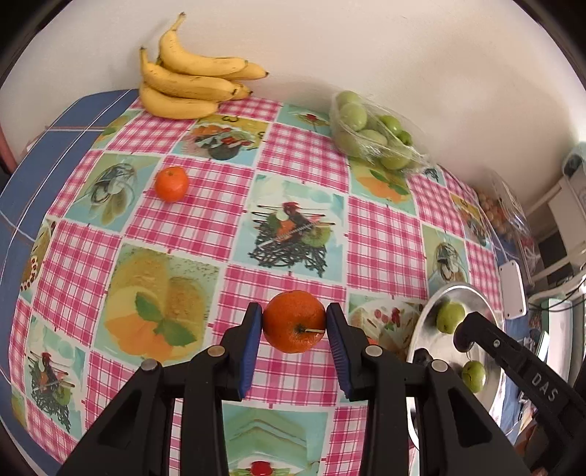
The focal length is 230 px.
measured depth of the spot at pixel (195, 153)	0.254 metres
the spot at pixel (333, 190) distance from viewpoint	0.278 metres
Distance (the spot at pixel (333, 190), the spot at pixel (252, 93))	0.259 metres
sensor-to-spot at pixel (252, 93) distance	0.340 metres
